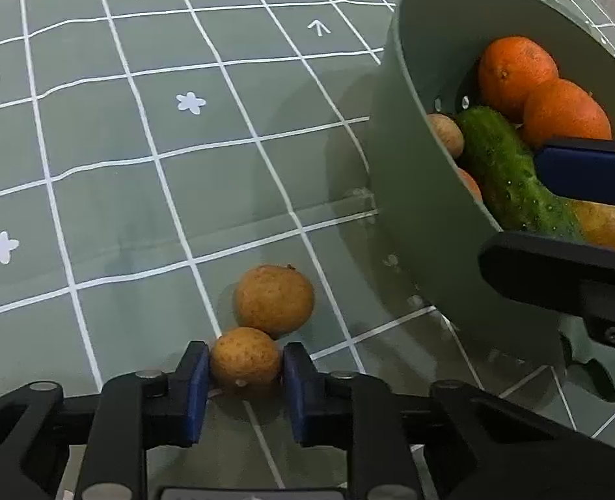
Q: What's nearer the camera in this picture, the spot at <577, 403> or the spot at <548, 204>?
A: The spot at <548, 204>
Q: What's nearer the camera in this picture, the spot at <3, 105> or the spot at <331, 375>?
A: The spot at <331, 375>
Q: What's nearer the camera in this picture, the spot at <604, 305> or the spot at <306, 358>?
A: The spot at <604, 305>
Q: What depth would a depth sensor at the camera report for the spot at <16, 424>?
A: About 7 centimetres
